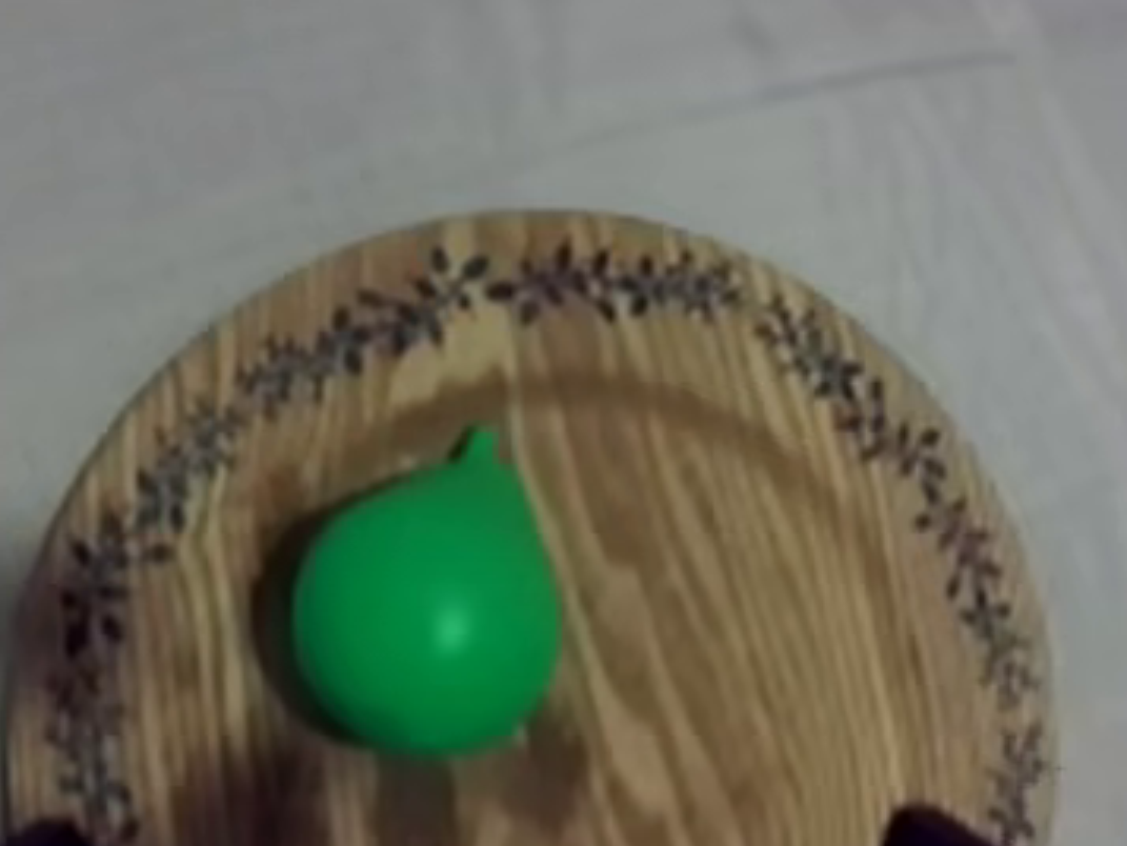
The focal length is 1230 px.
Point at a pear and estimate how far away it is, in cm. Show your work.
Location: (421, 607)
Endpoints: (364, 498), (501, 743)
Span in the image = sqrt((501 - 364)^2 + (743 - 498)^2) = 281 px
Real span ≈ 7.3 cm
Distance from the camera = focal length * real span / span in the image = 1230 * 7.3 / 281 = 32.0 cm
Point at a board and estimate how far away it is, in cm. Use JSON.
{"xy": [727, 718], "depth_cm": 36.2}
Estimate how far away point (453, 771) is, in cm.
34.5
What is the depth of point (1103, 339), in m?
0.416
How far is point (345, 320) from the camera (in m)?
0.350
